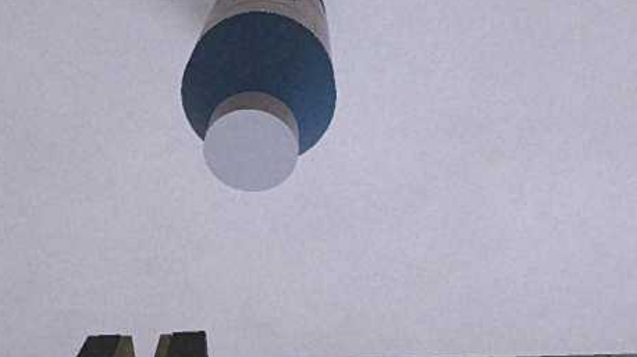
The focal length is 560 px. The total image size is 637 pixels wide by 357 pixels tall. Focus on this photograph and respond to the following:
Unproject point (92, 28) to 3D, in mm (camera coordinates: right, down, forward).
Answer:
(-118, -78, 286)

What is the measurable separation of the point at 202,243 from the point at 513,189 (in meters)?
0.198

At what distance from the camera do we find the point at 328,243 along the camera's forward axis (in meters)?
0.367

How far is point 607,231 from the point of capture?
0.367 metres

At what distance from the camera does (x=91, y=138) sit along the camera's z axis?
0.320m

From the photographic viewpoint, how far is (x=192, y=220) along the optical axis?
0.354 meters

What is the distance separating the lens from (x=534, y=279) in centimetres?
38.8

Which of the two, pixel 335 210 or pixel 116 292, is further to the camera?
pixel 116 292

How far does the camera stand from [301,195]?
13.61 inches

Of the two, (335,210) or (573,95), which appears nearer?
(573,95)

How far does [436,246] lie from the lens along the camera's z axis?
0.370 meters

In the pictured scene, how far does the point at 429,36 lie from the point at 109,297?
27.5 centimetres

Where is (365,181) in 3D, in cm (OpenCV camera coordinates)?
(2.8, 0.2, 34.1)

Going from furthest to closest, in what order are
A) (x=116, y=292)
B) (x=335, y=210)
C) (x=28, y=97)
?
(x=116, y=292)
(x=335, y=210)
(x=28, y=97)

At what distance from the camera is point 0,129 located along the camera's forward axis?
12.42 inches

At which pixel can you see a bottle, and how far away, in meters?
(260, 78), 0.184 meters

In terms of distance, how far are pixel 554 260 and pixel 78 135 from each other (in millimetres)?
310
